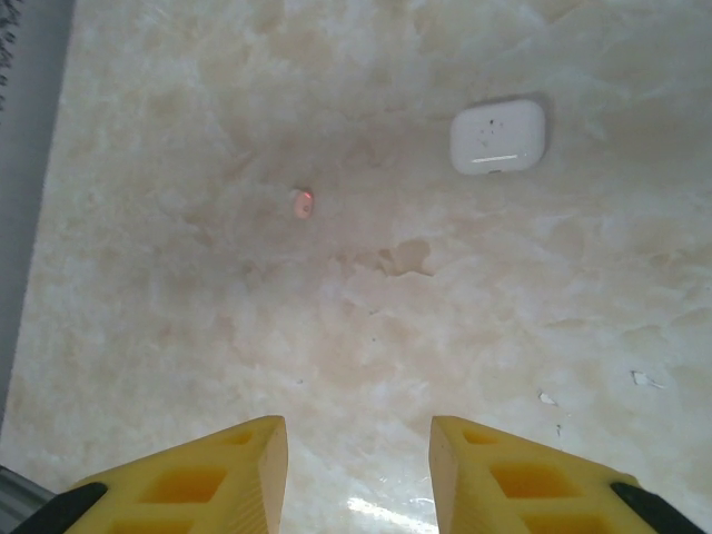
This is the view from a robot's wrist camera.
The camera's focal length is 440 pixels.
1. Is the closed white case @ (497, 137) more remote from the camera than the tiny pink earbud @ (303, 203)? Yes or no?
No
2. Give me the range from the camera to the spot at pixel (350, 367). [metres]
0.326 metres
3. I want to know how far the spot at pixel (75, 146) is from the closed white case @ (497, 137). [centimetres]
52.5 centimetres
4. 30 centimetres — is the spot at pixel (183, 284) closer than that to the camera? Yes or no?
No
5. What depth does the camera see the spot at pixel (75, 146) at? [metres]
0.546 metres
